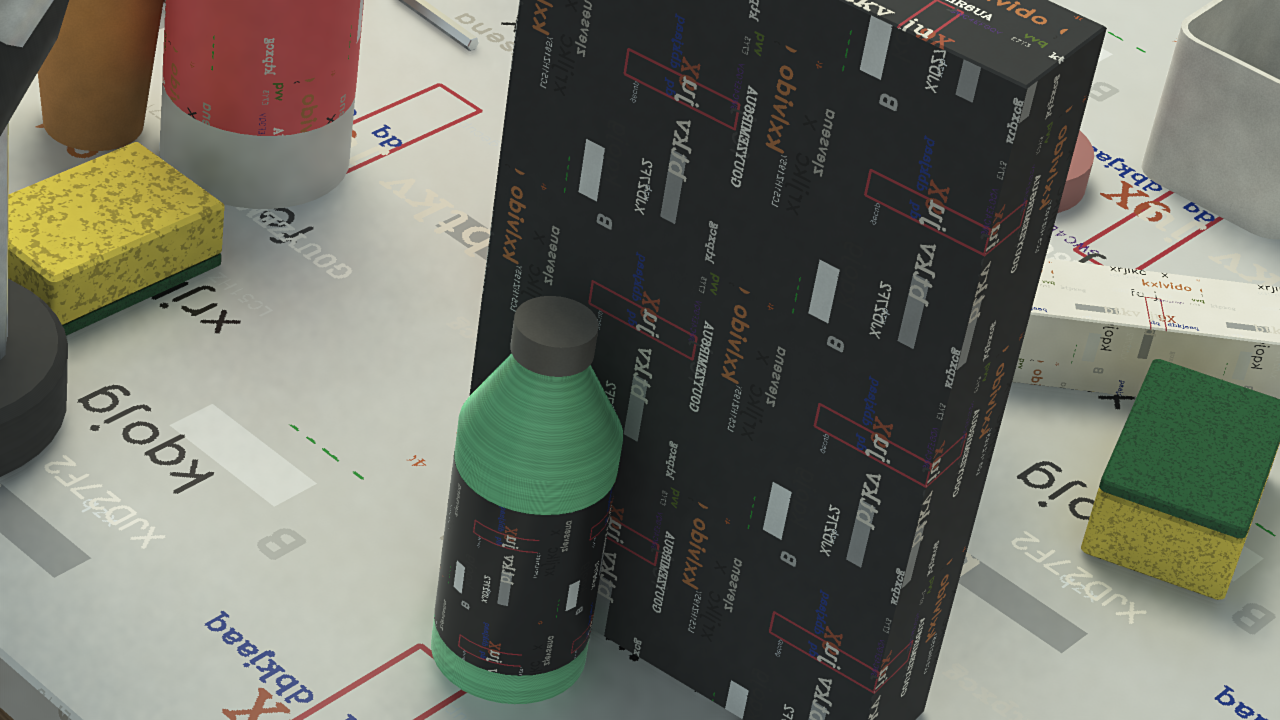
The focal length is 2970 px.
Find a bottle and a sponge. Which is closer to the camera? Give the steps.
Bottle: pixel (528, 513), depth: about 106.3 cm
Sponge: pixel (1185, 479), depth: about 121.8 cm
Comparison: 106.3 < 121.8
Closer: bottle
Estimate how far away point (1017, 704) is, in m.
1.158
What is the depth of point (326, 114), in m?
1.335
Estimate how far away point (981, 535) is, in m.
1.236
